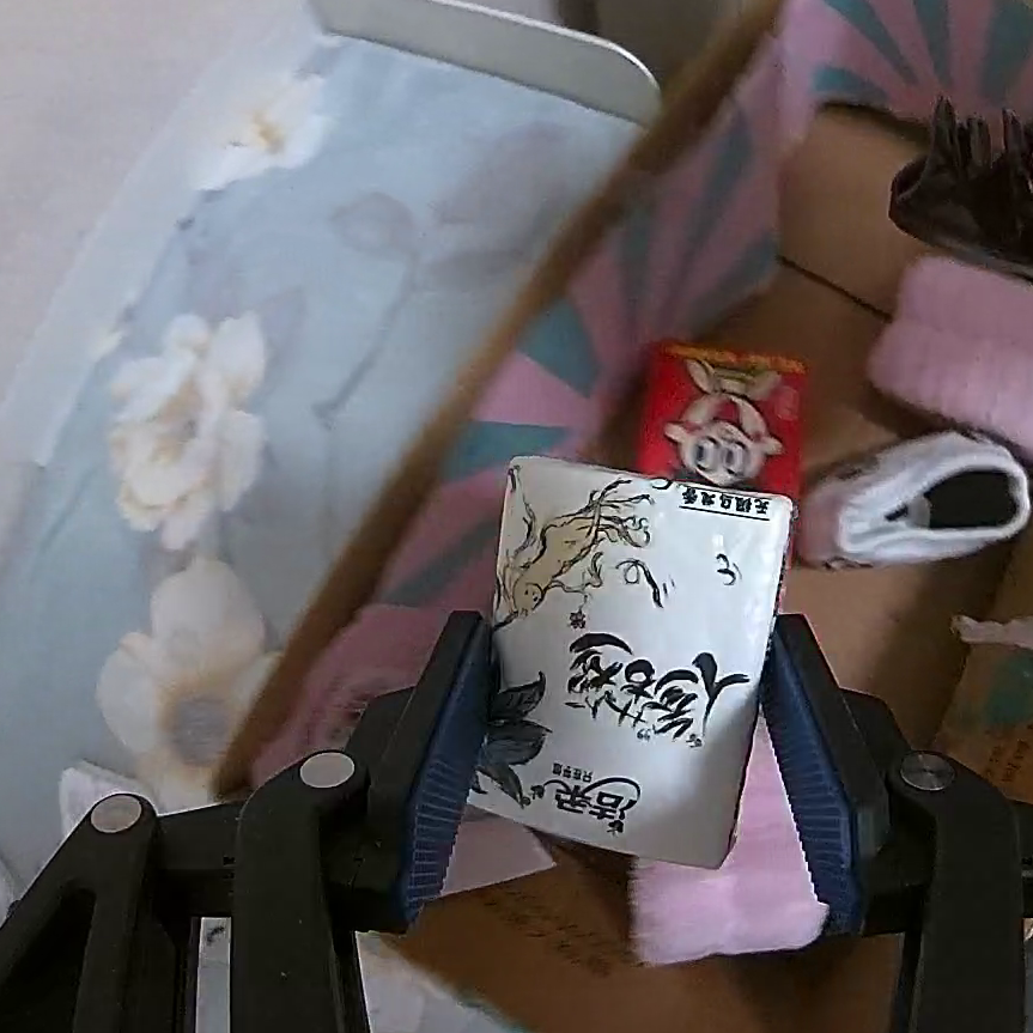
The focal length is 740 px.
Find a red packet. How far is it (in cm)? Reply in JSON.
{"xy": [725, 420], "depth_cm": 22.7}
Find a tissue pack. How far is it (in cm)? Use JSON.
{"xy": [642, 660], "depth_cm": 11.1}
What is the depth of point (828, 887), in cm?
7.1
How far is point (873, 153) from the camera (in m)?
0.27
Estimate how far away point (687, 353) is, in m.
0.23
